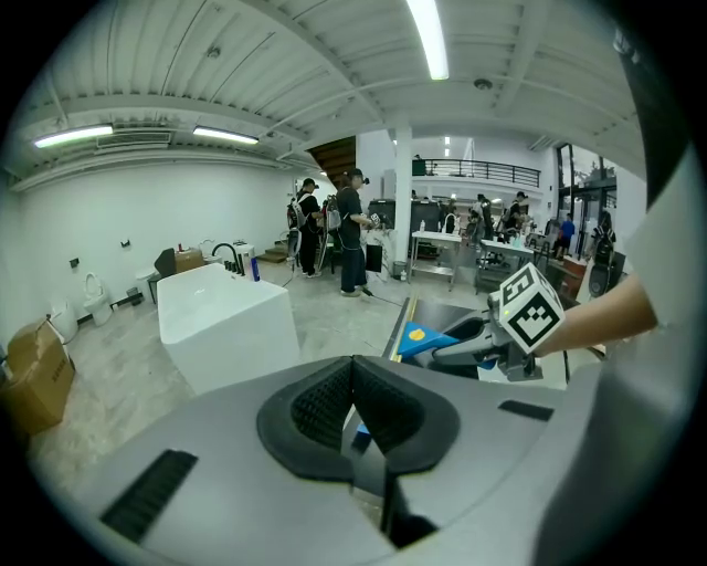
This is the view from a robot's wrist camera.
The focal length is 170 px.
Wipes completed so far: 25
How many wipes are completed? 25 wipes
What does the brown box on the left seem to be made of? It seems to be made of cardboard.
which one is more distant the white tub near 220,322 or the spot near 424,335
Use a full sentence. When the white tub near 220,322 and the spot near 424,335 are compared by camera distance, the farther is the white tub.
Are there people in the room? Yes, several people are standing in the background.
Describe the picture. A fisheye view from a gripper shows a bright white room with a white tub, toilets along the wall, people working at tables, and an arm beside another gripper with a marker cube.
